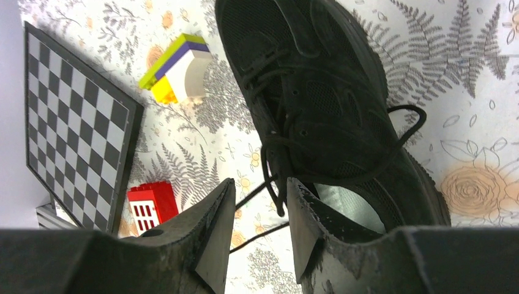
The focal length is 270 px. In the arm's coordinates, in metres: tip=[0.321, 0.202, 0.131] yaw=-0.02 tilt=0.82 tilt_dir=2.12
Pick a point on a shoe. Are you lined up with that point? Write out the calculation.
Shoe: pixel (305, 64)
Where the gripper would land if it went straight down: (275, 174)
Error right in the picture ≈ 0.005 m
Error up in the picture ≈ 0.068 m
Picture right, in the arm's axes = (cos(yaw), sin(yaw)) = (cos(-0.02), sin(-0.02)) = (1.000, -0.020)
Picture up, in the arm's axes = (-sin(yaw), cos(yaw)) = (0.020, 1.000)
Move = error right × picture right + error up × picture up = 0.005 × (1.000, -0.020) + 0.068 × (0.020, 1.000) = (0.006, 0.068) m
Goal = tip + move = (0.321, 0.202) + (0.006, 0.068) = (0.327, 0.270) m
Distance to move = √(0.006² + 0.068²) = 0.068 m
Lined up (within 0.02 m)? 0.068 ≥ 0.02, so no
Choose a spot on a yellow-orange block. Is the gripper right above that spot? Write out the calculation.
Yellow-orange block: pixel (161, 89)
Where the gripper would land if it went straight down: (275, 174)
Error right in the picture ≈ -0.188 m
Error up in the picture ≈ 0.055 m
Picture right, in the arm's axes = (cos(yaw), sin(yaw)) = (cos(-0.02), sin(-0.02)) = (1.000, -0.020)
Picture up, in the arm's axes = (-sin(yaw), cos(yaw)) = (0.020, 1.000)
Move = error right × picture right + error up × picture up = -0.188 × (1.000, -0.020) + 0.055 × (0.020, 1.000) = (-0.187, 0.059) m
Goal = tip + move = (0.321, 0.202) + (-0.187, 0.059) = (0.134, 0.261) m
Distance to move = √((-0.187)² + 0.059²) = 0.196 m
Lined up (within 0.02 m)? 0.196 ≥ 0.02, so no
